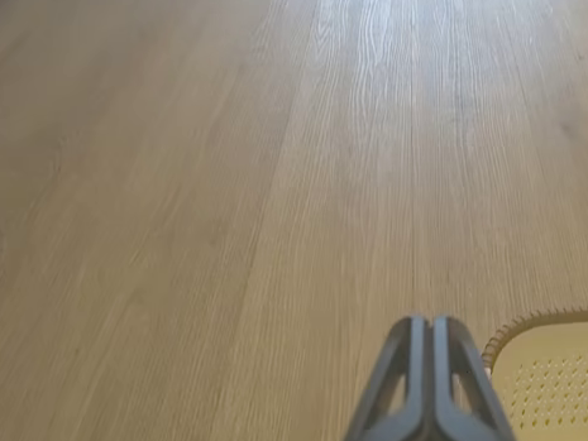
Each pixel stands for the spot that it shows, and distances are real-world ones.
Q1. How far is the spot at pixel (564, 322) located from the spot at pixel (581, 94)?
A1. 0.675 m

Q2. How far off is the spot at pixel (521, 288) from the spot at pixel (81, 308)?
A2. 0.486 m

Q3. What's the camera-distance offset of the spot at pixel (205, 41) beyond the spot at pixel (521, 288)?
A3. 0.505 m

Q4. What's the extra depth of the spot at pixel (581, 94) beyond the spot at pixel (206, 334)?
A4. 0.301 m

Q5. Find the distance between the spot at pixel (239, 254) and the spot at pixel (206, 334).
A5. 0.119 m

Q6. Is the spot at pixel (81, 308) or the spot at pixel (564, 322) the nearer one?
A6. The spot at pixel (564, 322)

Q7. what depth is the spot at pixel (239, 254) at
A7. 0.774 m

